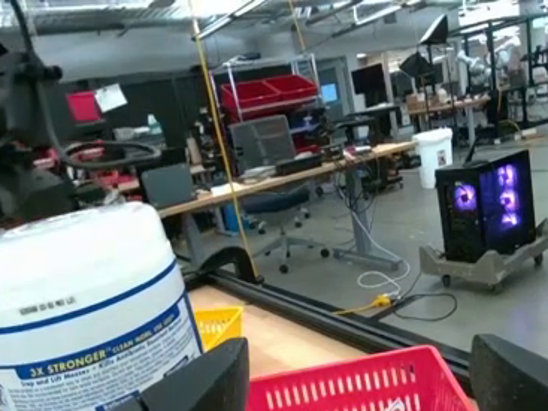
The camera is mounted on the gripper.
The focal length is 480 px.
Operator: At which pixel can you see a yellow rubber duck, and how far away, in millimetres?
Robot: There isn't a yellow rubber duck in this view.
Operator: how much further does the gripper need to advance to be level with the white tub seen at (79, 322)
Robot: 62 millimetres.
